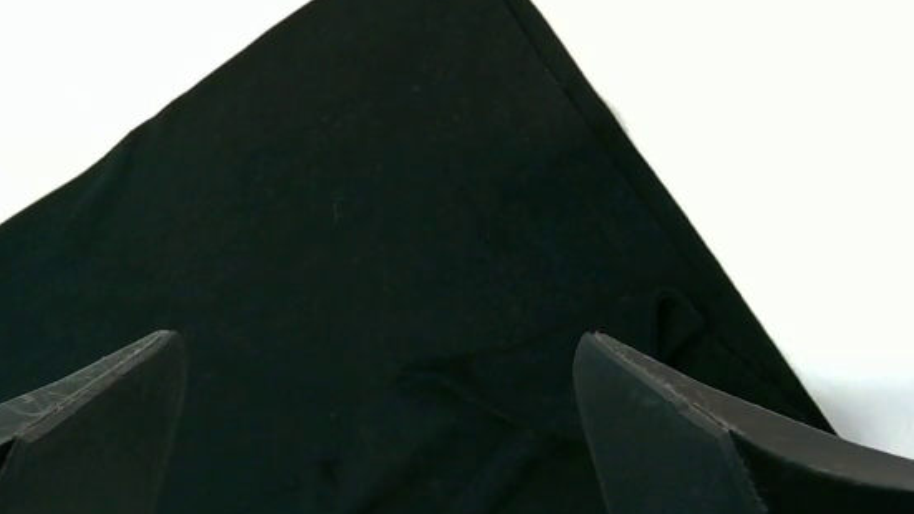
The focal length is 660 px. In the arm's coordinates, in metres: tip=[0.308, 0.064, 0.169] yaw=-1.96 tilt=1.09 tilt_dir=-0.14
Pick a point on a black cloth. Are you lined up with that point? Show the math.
Black cloth: pixel (380, 223)
Spot straight below the gripper: (525, 351)
Error right in the picture: about -0.074 m
Error up in the picture: about 0.066 m
Picture right, in the arm's axes = (cos(yaw), sin(yaw)) = (cos(-1.96), sin(-1.96)) = (-0.379, -0.925)
Picture up, in the arm's axes = (-sin(yaw), cos(yaw)) = (0.925, -0.379)
Move = error right * picture right + error up * picture up = -0.074 * (-0.379, -0.925) + 0.066 * (0.925, -0.379) = (0.089, 0.043) m
Goal = tip + move = (0.308, 0.064) + (0.089, 0.043) = (0.397, 0.107) m
Distance to move = sqrt(0.089^2 + 0.043^2) = 0.099 m
Lined up (within 0.02 m)? 0.099 >= 0.02, so no
